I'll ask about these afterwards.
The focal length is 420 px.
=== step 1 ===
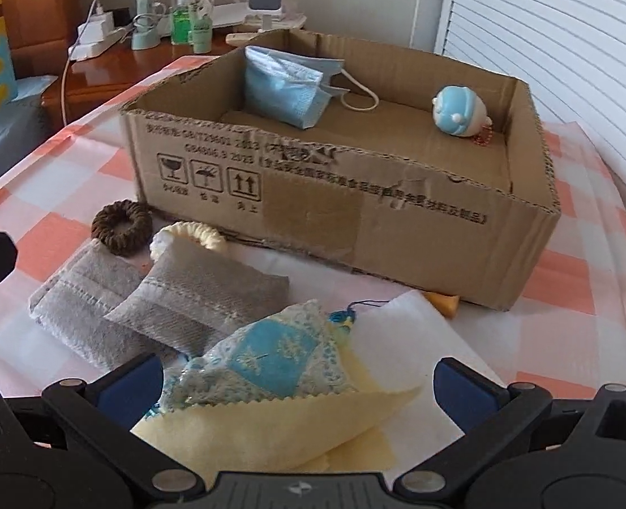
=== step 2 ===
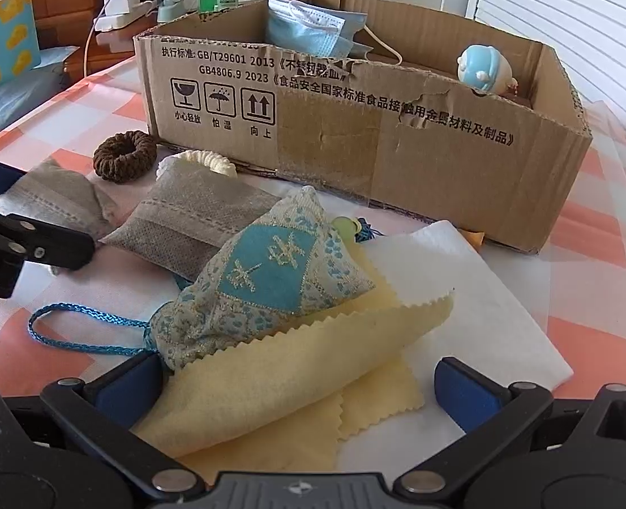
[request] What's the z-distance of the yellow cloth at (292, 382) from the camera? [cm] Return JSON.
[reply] {"result_cm": 12.4}
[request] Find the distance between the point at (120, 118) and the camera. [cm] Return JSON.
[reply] {"result_cm": 30.1}
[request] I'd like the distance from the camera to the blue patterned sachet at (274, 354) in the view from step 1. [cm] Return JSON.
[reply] {"result_cm": 16.2}
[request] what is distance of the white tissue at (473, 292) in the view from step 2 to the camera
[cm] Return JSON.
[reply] {"result_cm": 17.8}
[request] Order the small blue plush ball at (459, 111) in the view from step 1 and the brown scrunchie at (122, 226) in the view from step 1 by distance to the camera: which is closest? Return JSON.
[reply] {"result": "brown scrunchie"}
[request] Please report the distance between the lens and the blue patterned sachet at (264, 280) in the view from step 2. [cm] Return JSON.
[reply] {"result_cm": 13.9}
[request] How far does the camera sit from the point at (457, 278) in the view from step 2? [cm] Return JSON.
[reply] {"result_cm": 18.4}
